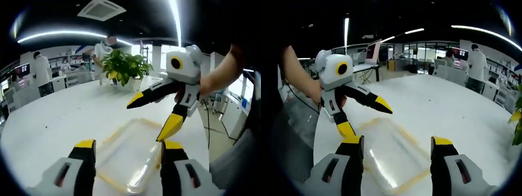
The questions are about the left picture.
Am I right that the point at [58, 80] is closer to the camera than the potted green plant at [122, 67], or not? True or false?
False.

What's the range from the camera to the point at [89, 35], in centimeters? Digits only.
340.8

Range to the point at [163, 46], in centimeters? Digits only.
464.7

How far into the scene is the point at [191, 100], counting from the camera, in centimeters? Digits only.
12.2

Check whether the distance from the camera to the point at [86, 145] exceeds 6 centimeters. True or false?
True.

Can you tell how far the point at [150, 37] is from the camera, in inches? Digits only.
160.3

